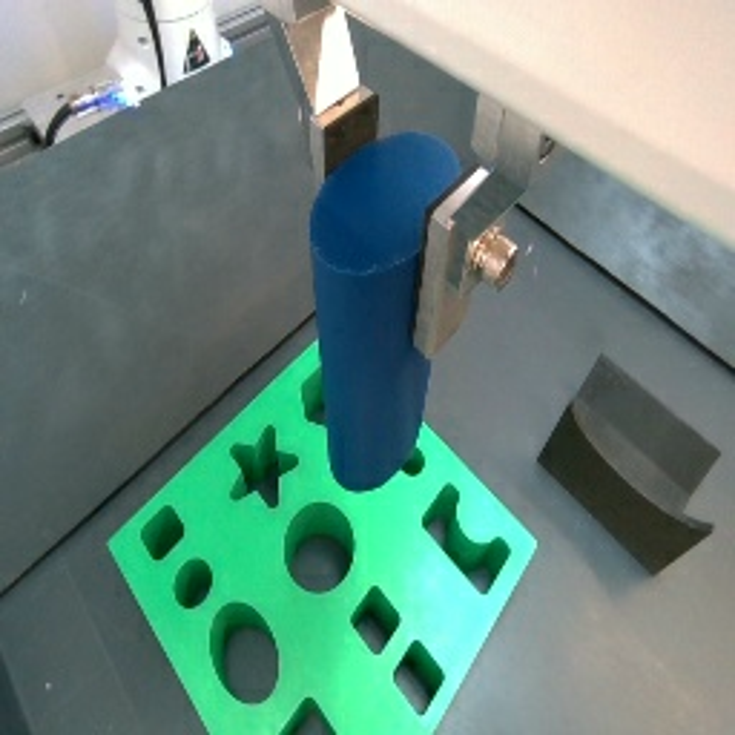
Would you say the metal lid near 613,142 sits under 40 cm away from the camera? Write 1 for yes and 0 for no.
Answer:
Not visible
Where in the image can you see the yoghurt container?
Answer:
Not found
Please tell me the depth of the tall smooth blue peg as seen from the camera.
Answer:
About 12.8 cm
